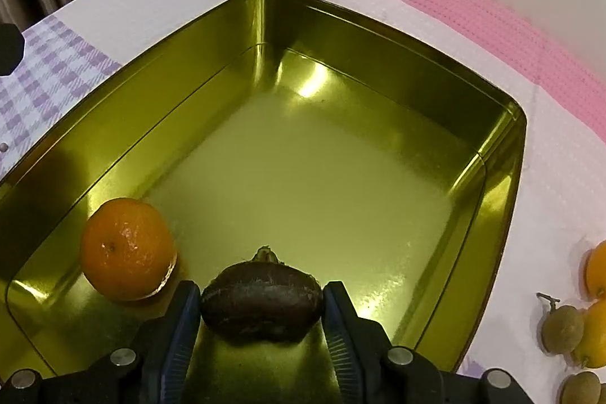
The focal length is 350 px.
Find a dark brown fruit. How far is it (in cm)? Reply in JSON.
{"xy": [262, 307], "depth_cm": 9.8}
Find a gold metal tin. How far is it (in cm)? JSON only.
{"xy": [495, 180], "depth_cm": 14.3}
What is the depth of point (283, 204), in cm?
16.5
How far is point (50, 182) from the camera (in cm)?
14.2
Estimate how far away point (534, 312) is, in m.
0.133
